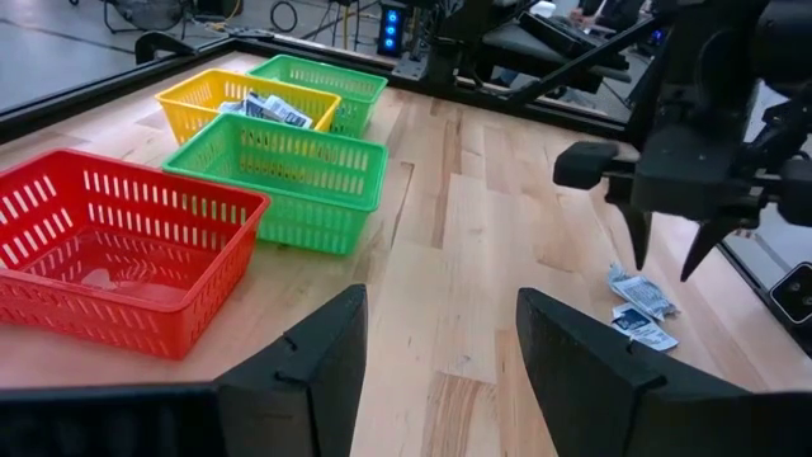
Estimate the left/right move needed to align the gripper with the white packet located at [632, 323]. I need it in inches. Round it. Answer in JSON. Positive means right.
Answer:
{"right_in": 7}
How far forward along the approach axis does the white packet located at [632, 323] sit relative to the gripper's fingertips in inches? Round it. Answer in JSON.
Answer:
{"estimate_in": 8}
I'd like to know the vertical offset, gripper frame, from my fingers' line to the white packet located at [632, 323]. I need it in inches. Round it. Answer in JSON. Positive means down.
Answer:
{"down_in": 5}
